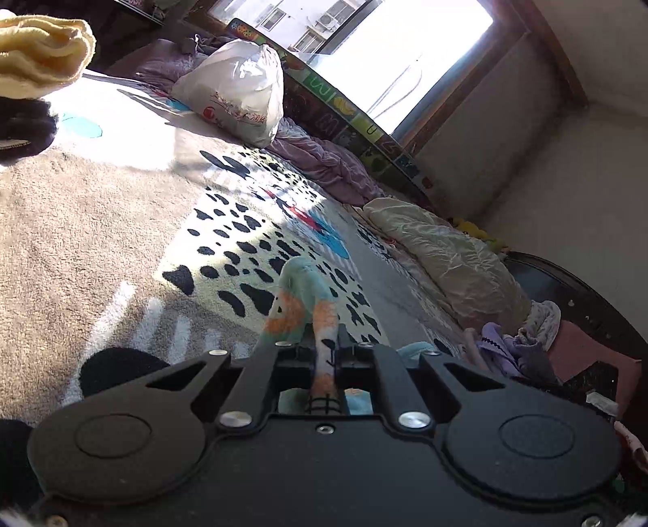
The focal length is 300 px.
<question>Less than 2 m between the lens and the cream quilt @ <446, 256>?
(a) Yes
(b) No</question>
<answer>a</answer>
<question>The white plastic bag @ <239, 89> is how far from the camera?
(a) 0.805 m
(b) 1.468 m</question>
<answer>a</answer>
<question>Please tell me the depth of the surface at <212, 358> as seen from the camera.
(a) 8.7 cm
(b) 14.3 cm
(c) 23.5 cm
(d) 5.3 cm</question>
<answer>a</answer>
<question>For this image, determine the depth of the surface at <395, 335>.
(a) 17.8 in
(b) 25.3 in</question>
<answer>a</answer>
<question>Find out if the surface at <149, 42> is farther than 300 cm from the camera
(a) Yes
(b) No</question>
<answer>b</answer>
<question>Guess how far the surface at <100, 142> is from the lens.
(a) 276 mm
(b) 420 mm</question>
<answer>a</answer>
